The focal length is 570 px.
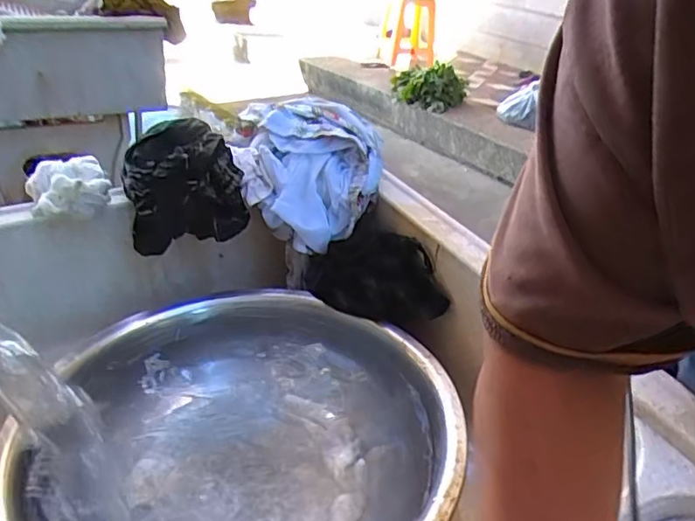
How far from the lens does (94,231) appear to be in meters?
0.695

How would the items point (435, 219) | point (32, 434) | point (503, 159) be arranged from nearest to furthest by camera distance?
1. point (32, 434)
2. point (435, 219)
3. point (503, 159)

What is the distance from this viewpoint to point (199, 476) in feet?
1.665

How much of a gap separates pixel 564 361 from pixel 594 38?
0.452 ft

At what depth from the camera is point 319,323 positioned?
0.680m

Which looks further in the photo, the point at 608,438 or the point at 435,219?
the point at 435,219

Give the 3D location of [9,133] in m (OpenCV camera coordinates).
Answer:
(-0.910, -0.342, 1.542)

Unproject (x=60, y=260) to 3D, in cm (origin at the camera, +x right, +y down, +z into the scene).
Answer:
(-34.8, 0.1, 69.5)

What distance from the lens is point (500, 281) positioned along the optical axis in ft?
0.879

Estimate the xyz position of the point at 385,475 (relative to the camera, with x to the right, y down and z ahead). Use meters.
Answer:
(0.036, 0.198, 0.529)

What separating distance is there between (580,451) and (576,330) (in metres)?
0.083

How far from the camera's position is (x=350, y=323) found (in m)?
0.671

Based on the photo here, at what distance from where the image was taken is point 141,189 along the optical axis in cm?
65.7

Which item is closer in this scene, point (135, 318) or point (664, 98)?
point (664, 98)

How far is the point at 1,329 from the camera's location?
0.346 metres

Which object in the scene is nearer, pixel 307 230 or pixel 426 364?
pixel 426 364

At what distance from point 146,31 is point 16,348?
1262 millimetres

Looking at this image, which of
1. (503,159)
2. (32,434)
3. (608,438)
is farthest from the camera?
(503,159)

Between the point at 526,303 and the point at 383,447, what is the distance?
33.5cm

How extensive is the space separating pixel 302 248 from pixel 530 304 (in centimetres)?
49.5

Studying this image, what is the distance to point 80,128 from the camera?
5.389ft

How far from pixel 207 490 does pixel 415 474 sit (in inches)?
7.34

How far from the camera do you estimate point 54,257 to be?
690mm
